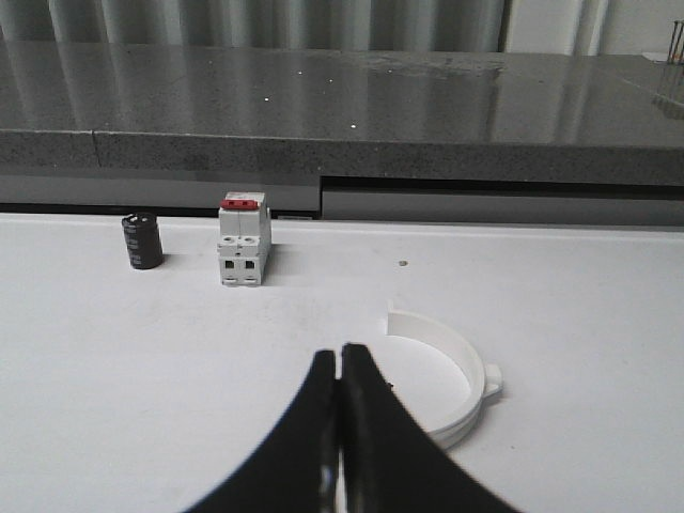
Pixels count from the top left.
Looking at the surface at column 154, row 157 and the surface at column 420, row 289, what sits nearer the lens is the surface at column 420, row 289.
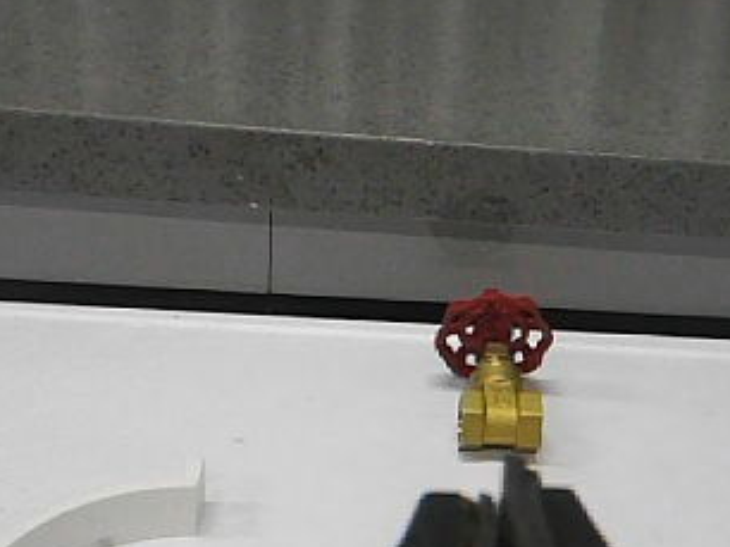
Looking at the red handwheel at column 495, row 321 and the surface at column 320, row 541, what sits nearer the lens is the surface at column 320, row 541.
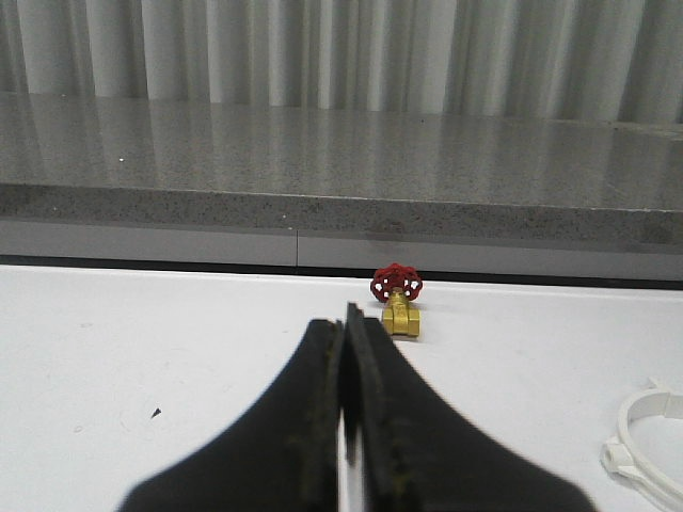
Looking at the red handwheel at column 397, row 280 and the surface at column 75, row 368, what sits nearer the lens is the surface at column 75, row 368.
